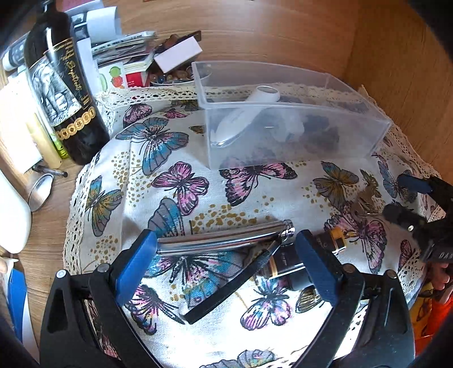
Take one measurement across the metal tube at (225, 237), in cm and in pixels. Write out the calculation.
Real span ≈ 1.5 cm
Edge pixels: (224, 230), (227, 250)
Span in the image = √((227 - 224)² + (250 - 230)²) = 20 px
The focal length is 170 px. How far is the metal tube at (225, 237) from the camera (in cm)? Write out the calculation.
Distance = focal length × real span / span in the image = 170 × 1.5 / 20 = 12.8 cm
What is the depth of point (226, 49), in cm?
27.6
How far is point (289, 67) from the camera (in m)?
0.23
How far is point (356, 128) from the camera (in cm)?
15.4
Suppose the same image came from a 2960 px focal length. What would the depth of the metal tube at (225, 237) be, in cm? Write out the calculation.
Distance = focal length × real span / span in the image = 2960 × 1.5 / 20 = 222.0 cm
